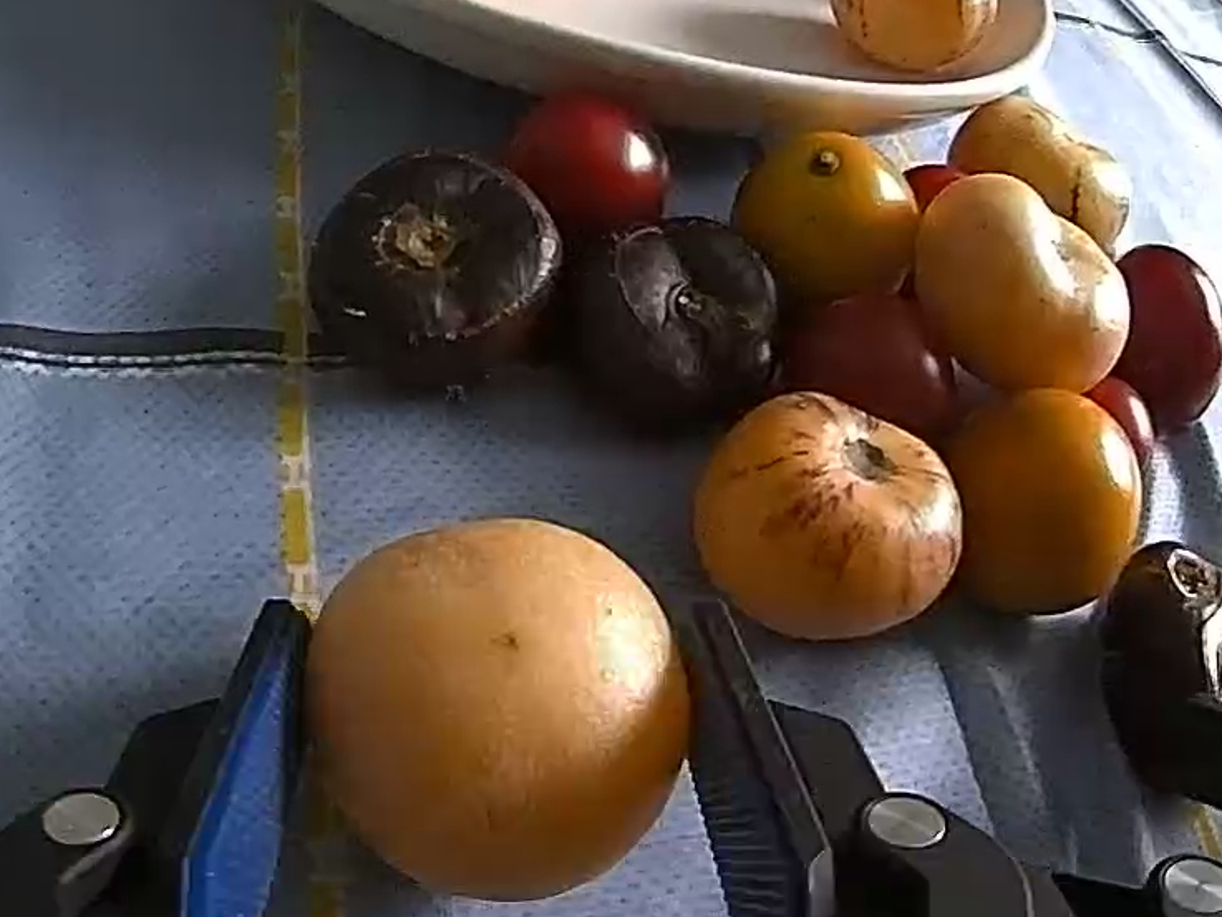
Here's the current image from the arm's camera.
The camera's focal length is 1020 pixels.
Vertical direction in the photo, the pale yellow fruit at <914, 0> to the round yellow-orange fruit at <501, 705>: down.
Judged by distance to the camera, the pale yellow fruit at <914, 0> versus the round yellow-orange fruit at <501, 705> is farther.
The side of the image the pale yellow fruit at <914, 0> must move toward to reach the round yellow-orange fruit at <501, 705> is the left.
